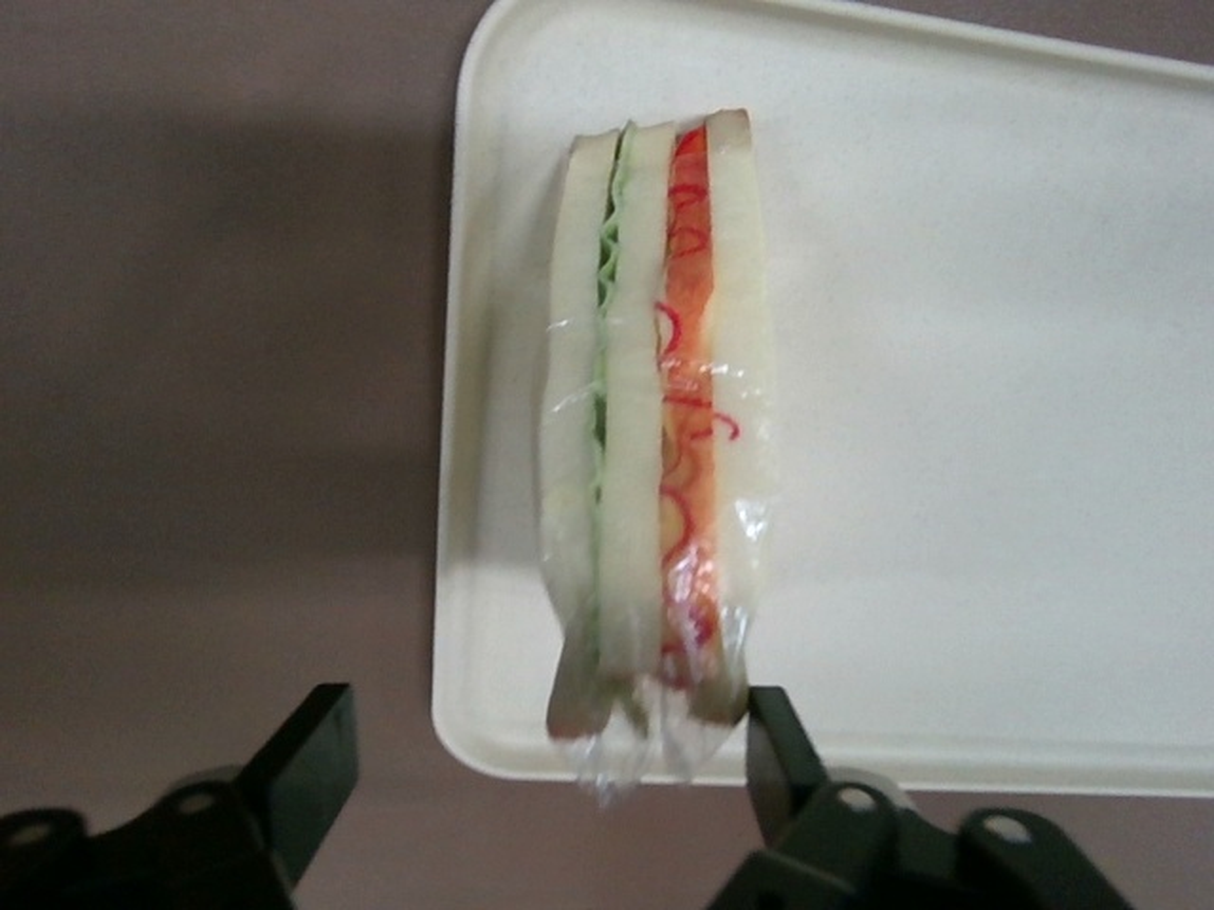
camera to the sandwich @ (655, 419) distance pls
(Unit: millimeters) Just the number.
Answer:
132
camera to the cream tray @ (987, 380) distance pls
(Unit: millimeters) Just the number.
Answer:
234
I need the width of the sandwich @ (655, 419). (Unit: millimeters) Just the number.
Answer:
42
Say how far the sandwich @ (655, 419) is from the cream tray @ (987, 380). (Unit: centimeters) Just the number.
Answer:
15.3
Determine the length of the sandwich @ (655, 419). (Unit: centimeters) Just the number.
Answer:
14.1
